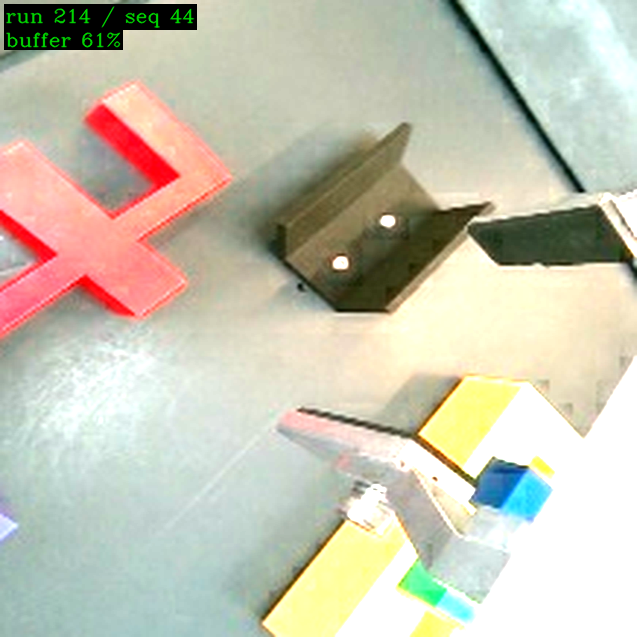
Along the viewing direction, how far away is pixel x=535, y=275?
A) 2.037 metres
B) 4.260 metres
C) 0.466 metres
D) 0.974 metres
C
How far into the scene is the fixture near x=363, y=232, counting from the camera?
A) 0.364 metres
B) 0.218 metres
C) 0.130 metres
A
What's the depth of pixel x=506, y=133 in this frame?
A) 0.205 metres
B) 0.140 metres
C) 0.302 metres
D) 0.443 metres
D
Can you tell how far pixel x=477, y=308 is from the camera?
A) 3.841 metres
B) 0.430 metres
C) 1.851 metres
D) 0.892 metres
B
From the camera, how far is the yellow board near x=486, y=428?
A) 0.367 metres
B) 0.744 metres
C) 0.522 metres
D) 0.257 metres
A
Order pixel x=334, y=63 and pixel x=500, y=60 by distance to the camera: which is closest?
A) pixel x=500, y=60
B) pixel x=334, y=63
B
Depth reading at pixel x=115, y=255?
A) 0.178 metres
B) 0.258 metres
B
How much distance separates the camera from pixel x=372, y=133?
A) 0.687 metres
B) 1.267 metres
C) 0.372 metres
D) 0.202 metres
C
